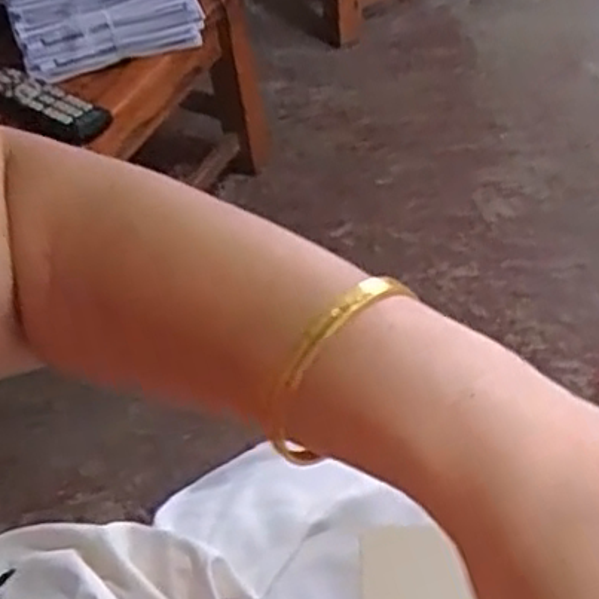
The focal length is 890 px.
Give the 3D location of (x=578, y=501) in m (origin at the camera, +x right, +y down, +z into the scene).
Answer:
(0.066, 0.048, 0.205)

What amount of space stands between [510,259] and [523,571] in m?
1.13

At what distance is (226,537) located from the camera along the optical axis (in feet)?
1.84

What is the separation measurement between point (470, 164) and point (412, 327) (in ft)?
3.90

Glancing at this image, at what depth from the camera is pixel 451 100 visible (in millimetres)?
1494

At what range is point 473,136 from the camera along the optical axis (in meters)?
1.44

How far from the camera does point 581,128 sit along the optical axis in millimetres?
1434

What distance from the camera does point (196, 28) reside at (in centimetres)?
105.1

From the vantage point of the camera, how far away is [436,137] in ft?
4.68

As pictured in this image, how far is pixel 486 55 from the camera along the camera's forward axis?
1562 millimetres

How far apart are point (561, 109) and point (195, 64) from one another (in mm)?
672

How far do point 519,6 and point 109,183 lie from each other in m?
1.44

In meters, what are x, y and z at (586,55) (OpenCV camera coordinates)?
(0.510, -0.431, 1.559)

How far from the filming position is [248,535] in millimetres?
560

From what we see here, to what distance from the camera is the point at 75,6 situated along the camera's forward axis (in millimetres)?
981

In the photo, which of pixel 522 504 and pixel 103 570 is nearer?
pixel 522 504

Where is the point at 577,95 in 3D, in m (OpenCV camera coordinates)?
(0.472, -0.344, 1.489)

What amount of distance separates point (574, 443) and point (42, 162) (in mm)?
212

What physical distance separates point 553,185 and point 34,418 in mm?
819
